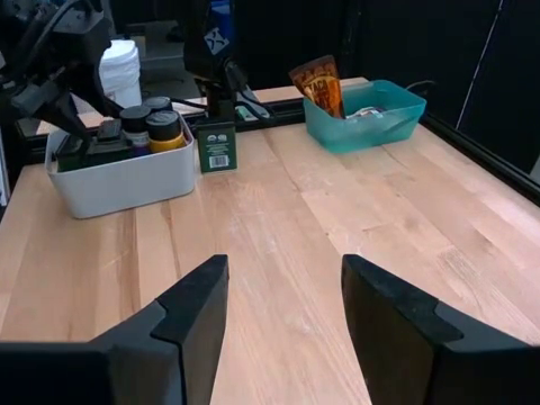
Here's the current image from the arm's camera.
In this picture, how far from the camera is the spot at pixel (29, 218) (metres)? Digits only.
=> 0.483
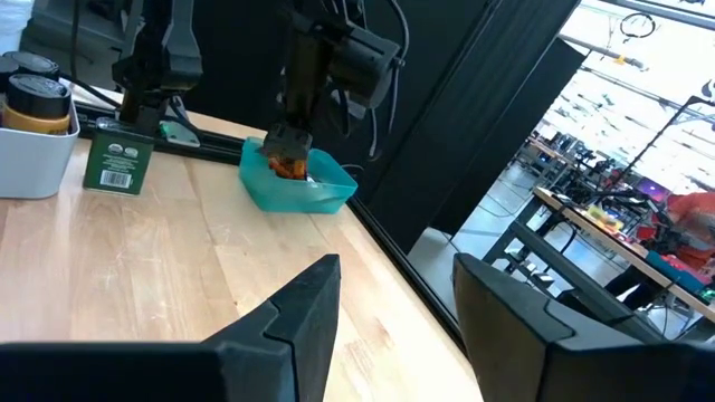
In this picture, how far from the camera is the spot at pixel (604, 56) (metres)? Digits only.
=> 3.814
